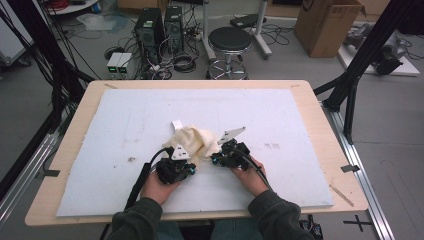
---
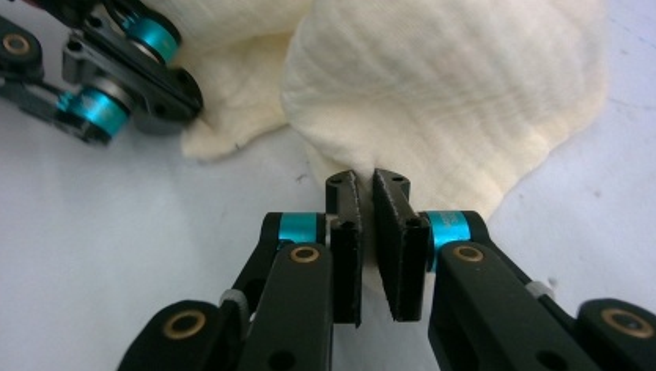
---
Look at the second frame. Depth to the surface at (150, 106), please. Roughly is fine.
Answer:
11 cm
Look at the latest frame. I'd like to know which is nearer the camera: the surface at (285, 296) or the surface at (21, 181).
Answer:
the surface at (285, 296)
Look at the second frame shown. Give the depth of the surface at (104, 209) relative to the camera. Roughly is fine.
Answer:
12 cm
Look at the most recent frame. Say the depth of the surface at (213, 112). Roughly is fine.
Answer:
13 cm
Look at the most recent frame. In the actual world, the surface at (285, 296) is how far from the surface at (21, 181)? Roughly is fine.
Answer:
14 cm
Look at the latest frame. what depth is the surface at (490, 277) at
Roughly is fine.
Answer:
6 cm
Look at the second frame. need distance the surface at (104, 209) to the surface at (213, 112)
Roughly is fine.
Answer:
5 cm
